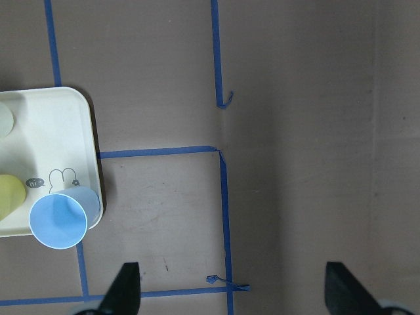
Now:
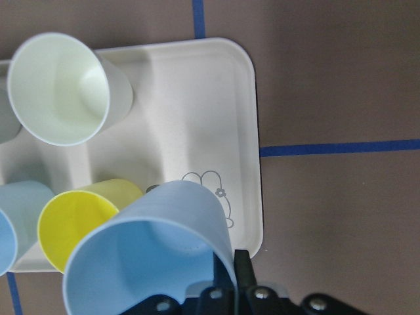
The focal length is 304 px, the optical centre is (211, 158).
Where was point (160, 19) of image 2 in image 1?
[31, 73]
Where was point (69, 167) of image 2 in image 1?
out of view
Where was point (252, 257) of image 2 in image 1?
[99, 225]
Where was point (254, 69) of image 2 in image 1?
[90, 106]
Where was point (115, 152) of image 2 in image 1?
[3, 156]
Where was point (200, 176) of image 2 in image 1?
[61, 171]
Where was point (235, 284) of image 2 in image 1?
on the gripper
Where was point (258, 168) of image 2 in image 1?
[96, 166]
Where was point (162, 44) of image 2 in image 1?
[31, 88]
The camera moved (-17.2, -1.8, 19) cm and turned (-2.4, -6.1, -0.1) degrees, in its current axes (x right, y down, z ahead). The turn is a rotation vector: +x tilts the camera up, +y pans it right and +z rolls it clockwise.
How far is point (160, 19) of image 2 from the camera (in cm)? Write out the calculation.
In image 1: (31, 73)
Lens distortion: small
Without the rotation = (31, 73) rotated by (2.4, 6.1, 0.1) degrees = (71, 64)
Shift in x = 71 − 160 = -89 px
Pixels from centre = 71 − 211 = -140 px
Depth = (focal length × move right − pixels from centre × move ahead) / shift = (304 × (-17.2) − (-140) × 19) / (-89) = (-5228.8 − (-2660)) / (-89) = -2568.8 / (-89) = 28.9 cm
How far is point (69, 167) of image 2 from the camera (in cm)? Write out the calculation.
In image 1: out of view, so can't triangulate
Estimated depth ≈ 31.7 cm
